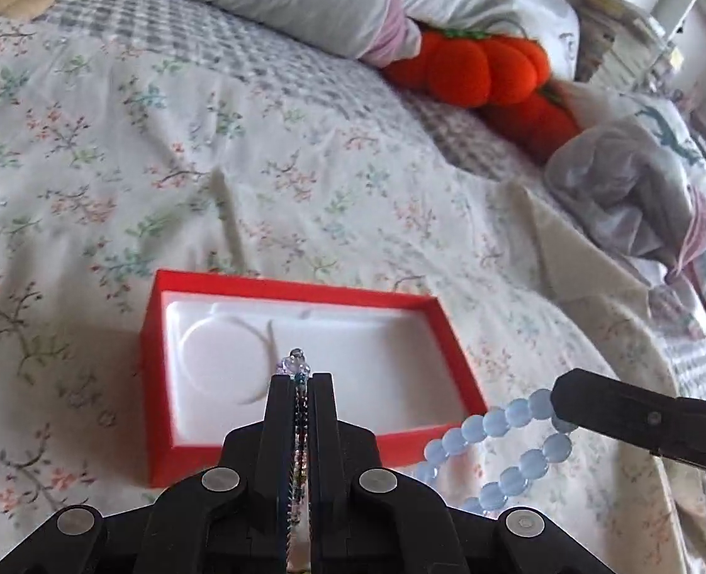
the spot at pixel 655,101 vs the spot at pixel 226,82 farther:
the spot at pixel 655,101
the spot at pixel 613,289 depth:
0.551 metres
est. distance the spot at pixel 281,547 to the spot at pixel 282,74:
0.532 metres
